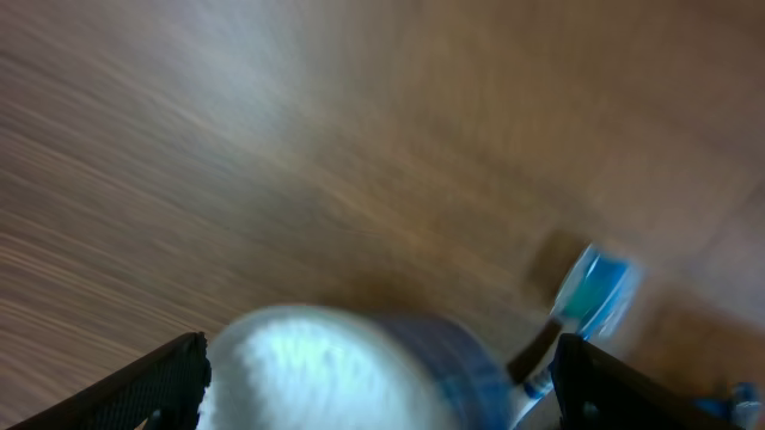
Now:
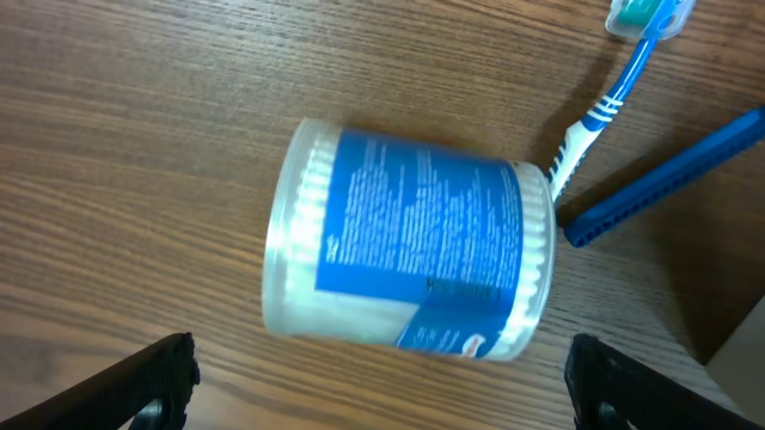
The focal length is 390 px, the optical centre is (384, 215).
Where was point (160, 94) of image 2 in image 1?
[129, 264]
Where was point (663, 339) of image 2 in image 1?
out of view
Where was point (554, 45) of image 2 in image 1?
[506, 311]
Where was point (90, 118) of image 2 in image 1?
[41, 267]
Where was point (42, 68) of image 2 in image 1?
[13, 211]
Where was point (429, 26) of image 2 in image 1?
[404, 271]
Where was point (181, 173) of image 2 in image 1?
[118, 343]
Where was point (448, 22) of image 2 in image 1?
[421, 271]
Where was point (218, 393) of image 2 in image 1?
out of view
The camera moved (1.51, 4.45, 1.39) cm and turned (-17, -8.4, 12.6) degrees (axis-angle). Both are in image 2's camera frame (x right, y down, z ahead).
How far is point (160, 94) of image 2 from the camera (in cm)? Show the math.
Match in image 1: (129, 264)
Lens distortion: small
Corrected for the turn = (129, 264) rotated by (17, 8.4, -12.6) degrees = (209, 193)
Shift in y = 193 − 94 = 99 px
Pixels from centre = 193 − 215 = -22 px
Depth = (focal length × move down − pixels from centre × move ahead) / shift = (390 × 4.45 − (-22) × 1.39) / 99 = (1735.5 − (-30.58)) / 99 = 1766.08 / 99 = 17.8 cm
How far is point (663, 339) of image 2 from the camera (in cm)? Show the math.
Match in image 1: out of view, so can't triangulate
Estimated depth ≈ 20.6 cm
